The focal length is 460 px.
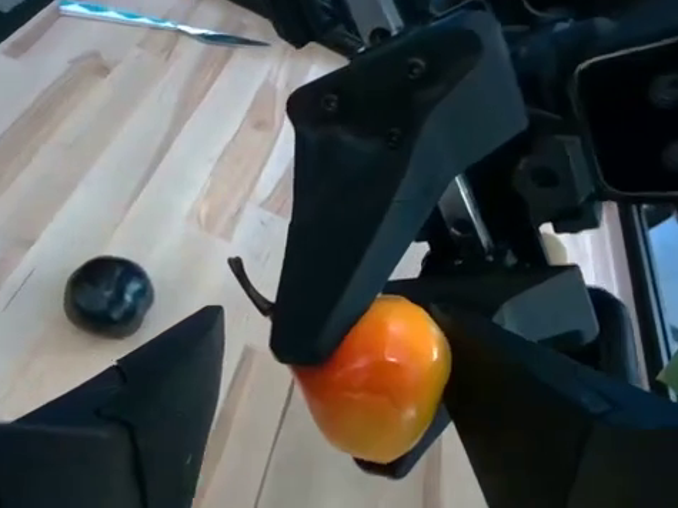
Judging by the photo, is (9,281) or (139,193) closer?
(9,281)

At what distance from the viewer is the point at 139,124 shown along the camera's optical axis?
1.375 feet

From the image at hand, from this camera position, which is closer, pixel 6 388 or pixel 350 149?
pixel 350 149

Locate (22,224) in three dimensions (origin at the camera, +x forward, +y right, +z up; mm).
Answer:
(331, -241, 22)

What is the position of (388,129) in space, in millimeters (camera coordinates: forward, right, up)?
(112, 12, 30)

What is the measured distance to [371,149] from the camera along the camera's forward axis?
11.0 cm

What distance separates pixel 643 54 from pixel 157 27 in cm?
50.4

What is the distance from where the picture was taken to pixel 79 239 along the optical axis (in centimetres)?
34.4

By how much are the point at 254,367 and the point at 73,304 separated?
0.448 feet

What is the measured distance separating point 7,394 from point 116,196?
171mm

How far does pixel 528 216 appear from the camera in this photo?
0.463 feet

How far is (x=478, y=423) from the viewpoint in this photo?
0.09 meters

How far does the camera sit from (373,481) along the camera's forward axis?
345 mm

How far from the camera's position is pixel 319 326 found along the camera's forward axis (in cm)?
8.4

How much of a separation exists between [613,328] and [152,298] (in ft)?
0.89

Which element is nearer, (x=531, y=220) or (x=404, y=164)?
(x=404, y=164)

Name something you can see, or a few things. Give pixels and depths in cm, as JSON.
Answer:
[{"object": "small orange fruit", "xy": [381, 380], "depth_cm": 8.4}]

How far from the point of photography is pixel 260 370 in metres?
0.35
